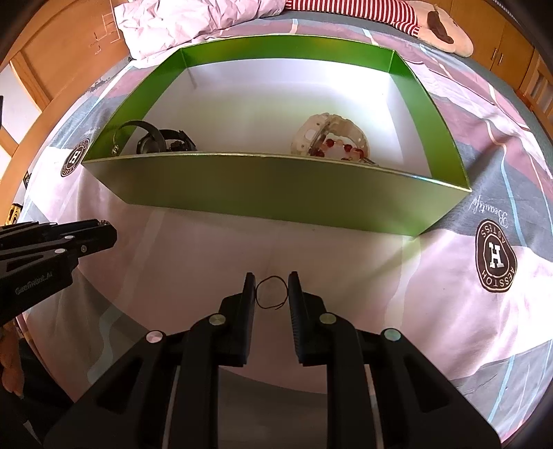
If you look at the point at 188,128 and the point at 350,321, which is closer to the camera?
the point at 350,321

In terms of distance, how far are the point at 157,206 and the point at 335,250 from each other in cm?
15.6

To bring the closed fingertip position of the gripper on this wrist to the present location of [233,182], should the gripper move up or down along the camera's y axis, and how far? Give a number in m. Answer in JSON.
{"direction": "up", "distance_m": 0.061}

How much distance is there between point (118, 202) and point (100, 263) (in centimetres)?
6.7

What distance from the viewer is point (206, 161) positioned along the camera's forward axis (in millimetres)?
102

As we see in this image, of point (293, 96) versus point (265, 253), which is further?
point (293, 96)

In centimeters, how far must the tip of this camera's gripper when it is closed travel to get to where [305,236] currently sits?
4.3

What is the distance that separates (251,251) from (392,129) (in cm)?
19.7

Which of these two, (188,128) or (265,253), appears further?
(188,128)

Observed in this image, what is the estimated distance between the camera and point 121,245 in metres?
0.162

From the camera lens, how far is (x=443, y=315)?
11.6cm

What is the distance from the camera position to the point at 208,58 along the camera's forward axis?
8.13 inches

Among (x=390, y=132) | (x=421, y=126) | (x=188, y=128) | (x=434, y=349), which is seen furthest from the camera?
(x=188, y=128)

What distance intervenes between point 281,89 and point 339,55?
8.8cm

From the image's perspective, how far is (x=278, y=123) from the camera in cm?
20.2

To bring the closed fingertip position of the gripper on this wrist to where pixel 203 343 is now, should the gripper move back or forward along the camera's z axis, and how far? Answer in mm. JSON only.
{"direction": "back", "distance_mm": 68}

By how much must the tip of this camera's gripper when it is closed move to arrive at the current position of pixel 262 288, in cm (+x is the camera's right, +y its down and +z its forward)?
(-0.8, 0.6, 1.2)

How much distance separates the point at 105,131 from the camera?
0.434 feet

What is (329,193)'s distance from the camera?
114mm

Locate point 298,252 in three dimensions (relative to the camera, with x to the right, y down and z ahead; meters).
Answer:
(0.018, 0.019, 0.149)

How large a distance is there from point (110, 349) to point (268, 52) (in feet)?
1.164

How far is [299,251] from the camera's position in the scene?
5.86 inches

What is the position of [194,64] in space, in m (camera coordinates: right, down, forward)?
(-0.108, -0.220, 0.216)

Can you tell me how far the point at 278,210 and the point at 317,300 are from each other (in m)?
0.071

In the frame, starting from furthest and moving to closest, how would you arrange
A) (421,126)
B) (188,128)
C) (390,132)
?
(188,128)
(390,132)
(421,126)

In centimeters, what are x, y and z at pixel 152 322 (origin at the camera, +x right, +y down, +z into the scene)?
(-9.4, 7.5, 13.4)

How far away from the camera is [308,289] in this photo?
0.138m
